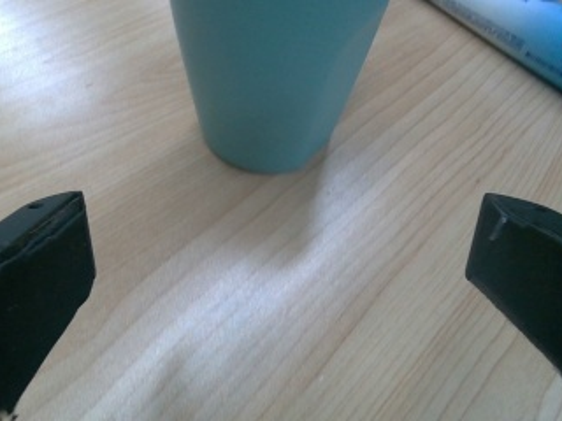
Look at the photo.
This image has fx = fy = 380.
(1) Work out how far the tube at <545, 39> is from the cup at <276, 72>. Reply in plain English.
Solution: Close to 196 millimetres.
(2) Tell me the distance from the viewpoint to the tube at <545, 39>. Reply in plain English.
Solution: I'd estimate 237 millimetres.
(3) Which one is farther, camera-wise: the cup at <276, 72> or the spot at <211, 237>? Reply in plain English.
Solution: It's the spot at <211, 237>.
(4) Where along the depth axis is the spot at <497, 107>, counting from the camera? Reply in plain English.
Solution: That's 235 millimetres.
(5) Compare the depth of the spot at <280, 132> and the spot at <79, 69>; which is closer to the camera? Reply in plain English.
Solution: It looks like the spot at <280, 132> is nearer.
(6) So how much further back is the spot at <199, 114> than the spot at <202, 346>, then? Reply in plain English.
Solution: Something like 34 millimetres.
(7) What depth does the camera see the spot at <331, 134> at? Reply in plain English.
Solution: 202 millimetres or so.
